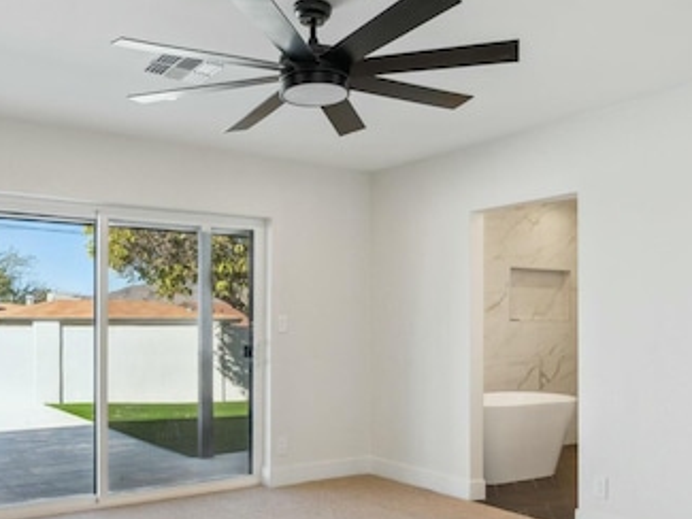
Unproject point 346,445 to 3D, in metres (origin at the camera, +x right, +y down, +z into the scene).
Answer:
(0.00, 1.49, 5.79)

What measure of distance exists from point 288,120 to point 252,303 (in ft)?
5.13

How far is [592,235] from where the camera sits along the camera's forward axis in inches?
172

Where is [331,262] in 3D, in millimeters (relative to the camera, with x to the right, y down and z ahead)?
(-123, 35, 5858)

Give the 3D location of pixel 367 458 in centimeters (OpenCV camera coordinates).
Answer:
(17, 162, 589)

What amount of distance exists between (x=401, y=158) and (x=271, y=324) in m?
1.56

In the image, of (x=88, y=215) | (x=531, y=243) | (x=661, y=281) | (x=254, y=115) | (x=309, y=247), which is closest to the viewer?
(x=254, y=115)

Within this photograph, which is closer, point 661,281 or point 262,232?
point 661,281

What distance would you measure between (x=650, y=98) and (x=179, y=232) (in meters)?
3.10

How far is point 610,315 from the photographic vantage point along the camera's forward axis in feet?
13.9

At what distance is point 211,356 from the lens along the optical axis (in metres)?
5.30

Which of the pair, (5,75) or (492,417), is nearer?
(5,75)

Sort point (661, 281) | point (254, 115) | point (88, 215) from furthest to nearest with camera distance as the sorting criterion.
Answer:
point (88, 215)
point (661, 281)
point (254, 115)

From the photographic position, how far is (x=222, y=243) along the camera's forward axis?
17.9 ft

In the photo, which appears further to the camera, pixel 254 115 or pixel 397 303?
pixel 397 303

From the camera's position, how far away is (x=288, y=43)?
260 cm

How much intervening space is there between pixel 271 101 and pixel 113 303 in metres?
2.36

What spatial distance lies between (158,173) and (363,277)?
1.87 meters

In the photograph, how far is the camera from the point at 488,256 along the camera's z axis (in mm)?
6728

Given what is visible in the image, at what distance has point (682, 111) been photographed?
398 centimetres

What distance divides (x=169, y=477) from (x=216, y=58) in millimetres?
3365

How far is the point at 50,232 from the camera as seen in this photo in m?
4.74

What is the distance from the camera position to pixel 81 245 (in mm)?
4853
